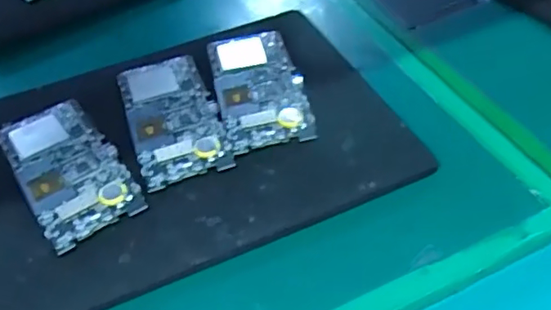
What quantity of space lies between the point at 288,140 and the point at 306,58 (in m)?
0.114

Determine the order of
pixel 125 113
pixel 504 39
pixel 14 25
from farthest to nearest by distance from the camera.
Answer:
pixel 14 25
pixel 504 39
pixel 125 113

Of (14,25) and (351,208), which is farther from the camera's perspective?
(14,25)

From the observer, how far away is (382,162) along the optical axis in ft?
1.433

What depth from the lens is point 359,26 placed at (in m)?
0.569

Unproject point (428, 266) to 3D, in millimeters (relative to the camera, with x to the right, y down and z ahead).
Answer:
(104, 76, 379)

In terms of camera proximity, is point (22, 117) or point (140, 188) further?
point (22, 117)

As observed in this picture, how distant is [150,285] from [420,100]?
0.270 m

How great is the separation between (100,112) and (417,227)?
28.2cm

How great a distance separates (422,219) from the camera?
16.03 inches

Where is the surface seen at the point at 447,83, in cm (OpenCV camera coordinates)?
(15.5, -6.5, 50.3)

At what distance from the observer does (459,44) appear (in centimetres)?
54.3

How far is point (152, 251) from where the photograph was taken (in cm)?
39.5

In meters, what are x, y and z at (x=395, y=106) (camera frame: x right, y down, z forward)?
(0.102, -0.041, 0.473)

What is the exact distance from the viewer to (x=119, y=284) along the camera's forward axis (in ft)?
1.252

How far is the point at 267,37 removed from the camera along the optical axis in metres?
0.545

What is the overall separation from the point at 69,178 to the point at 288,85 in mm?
200

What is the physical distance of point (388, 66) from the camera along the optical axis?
0.521m

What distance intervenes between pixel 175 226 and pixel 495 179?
24.4cm

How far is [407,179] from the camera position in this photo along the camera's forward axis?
16.79 inches

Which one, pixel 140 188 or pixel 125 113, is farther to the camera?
pixel 125 113

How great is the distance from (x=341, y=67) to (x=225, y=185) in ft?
0.563

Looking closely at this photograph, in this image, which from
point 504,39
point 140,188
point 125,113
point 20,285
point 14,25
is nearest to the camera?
point 20,285
